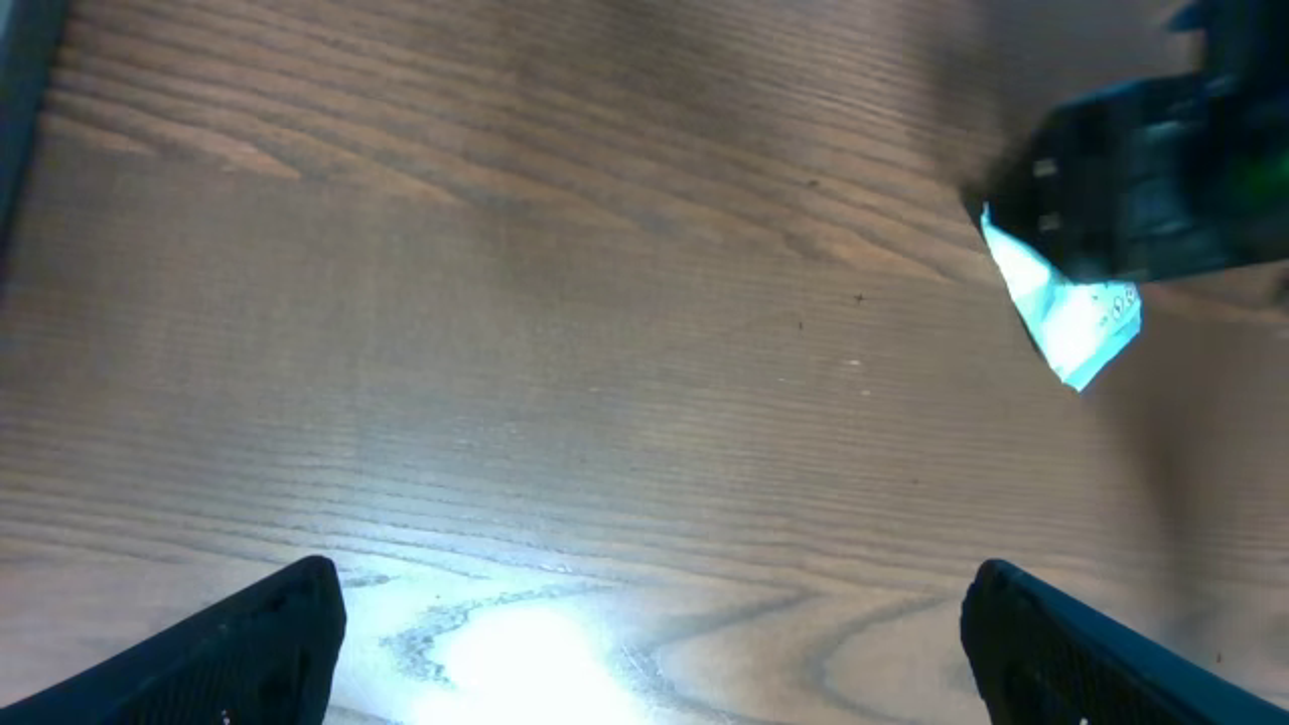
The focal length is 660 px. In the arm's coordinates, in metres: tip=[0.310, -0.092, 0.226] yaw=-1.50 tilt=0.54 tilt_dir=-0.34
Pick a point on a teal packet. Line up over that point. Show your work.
Teal packet: pixel (1080, 319)
Going straight down, the gripper lands at: (535, 445)
Gap right in the image ≈ 0.312 m
Gap up in the image ≈ 0.073 m
Image right, in the arm's axes = (cos(yaw), sin(yaw)) = (cos(-1.50), sin(-1.50)) = (0.071, -0.997)
Image up, in the arm's axes = (-sin(yaw), cos(yaw)) = (0.997, 0.071)
Move = gap right · image right + gap up · image up = 0.312 · (0.071, -0.997) + 0.073 · (0.997, 0.071) = (0.095, -0.306) m
Goal = tip + move = (0.310, -0.092) + (0.095, -0.306) = (0.405, -0.398) m
Length of the move = √(0.095² + (-0.306)²) = 0.320 m
Lined up to begin with (within 0.02 m)? 0.320 ≥ 0.02, so no
